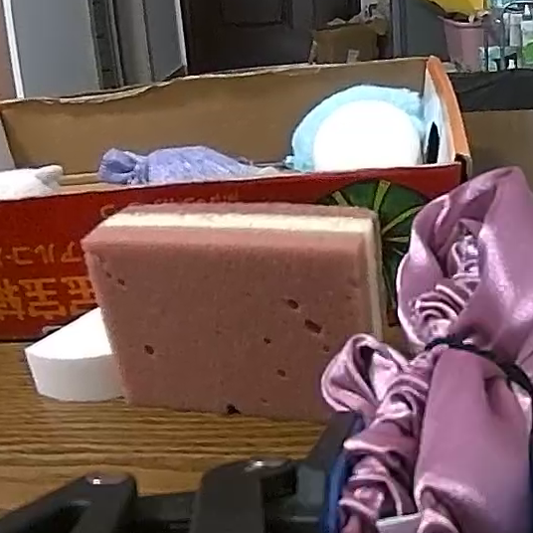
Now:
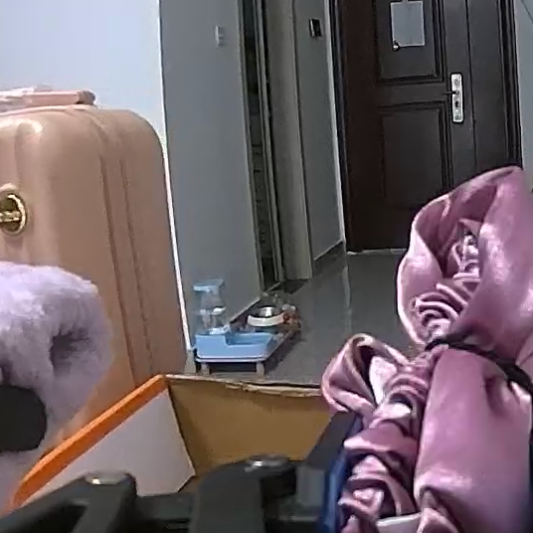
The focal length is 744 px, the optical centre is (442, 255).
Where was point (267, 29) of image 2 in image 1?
out of view
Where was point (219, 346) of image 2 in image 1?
hidden
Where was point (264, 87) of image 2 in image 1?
out of view
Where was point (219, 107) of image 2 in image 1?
out of view
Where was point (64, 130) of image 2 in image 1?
out of view
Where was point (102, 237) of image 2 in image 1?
out of view
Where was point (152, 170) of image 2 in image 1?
out of view
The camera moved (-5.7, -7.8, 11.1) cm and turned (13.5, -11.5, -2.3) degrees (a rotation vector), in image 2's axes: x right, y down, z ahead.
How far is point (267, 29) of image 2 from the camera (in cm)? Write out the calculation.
Same point in image 1: out of view, so can't triangulate
Depth by eye ≈ 386.6 cm
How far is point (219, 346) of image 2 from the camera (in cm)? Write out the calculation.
Same point in image 1: hidden, so can't triangulate
Depth by eye ≈ 282.0 cm
